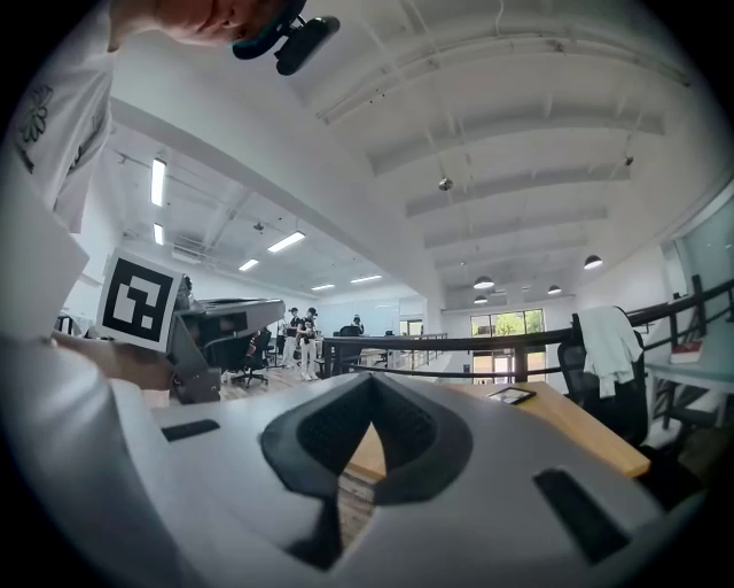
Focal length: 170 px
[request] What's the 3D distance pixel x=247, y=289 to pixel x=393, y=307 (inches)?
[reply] Just about 202.9 in.
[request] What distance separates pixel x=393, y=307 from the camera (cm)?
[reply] 584.2 cm or so.
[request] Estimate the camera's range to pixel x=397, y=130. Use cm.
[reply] It's about 190.0 cm away.
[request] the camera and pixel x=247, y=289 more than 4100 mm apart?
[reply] Yes.
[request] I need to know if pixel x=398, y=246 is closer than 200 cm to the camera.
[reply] No.
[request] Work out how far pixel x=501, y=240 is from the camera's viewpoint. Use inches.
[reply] 157.1 in from the camera.
